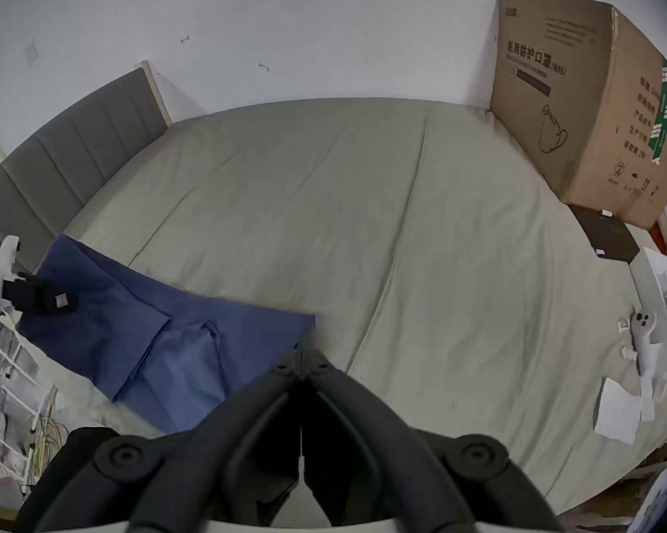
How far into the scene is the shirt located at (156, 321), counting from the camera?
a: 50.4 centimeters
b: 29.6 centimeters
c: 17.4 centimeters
b

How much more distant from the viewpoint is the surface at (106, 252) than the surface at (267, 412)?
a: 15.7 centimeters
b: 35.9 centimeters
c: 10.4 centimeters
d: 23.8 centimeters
b

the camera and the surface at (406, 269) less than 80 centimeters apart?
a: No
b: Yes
b

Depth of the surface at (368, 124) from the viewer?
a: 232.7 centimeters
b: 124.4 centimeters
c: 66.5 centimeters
c

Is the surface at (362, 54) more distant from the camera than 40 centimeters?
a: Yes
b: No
a

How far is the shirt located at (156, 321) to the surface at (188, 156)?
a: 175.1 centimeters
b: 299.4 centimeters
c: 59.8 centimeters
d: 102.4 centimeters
c

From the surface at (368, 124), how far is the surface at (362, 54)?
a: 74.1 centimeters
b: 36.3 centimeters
b

